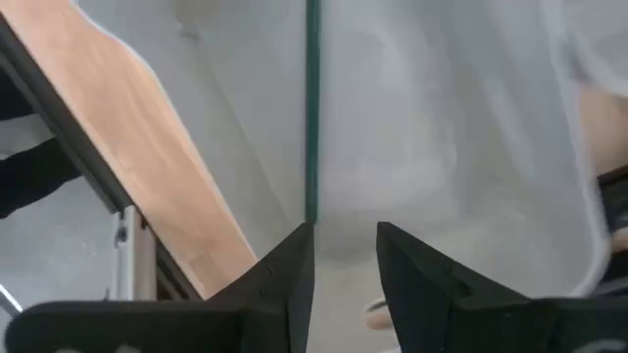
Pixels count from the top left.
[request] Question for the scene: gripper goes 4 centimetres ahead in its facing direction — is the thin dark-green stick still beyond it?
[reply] Yep
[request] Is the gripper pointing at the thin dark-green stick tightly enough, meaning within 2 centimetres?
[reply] Nope
